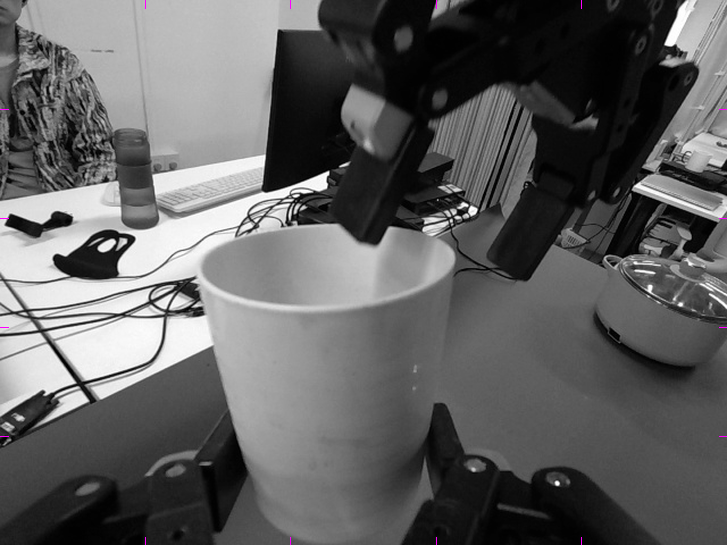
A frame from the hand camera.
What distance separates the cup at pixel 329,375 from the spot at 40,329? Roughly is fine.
Around 81 centimeters, point to point.
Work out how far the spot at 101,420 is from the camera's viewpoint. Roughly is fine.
I'd estimate 59 centimeters.
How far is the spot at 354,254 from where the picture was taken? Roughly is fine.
Around 15 centimeters.
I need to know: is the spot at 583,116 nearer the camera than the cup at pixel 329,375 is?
No
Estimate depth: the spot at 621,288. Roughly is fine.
Estimated at 91 centimeters.
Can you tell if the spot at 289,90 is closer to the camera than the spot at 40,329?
No
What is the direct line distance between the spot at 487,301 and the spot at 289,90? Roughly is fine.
They're about 61 centimeters apart.
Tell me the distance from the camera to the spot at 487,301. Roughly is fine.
Roughly 98 centimeters.
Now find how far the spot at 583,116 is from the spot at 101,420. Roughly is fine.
Around 66 centimeters, point to point.
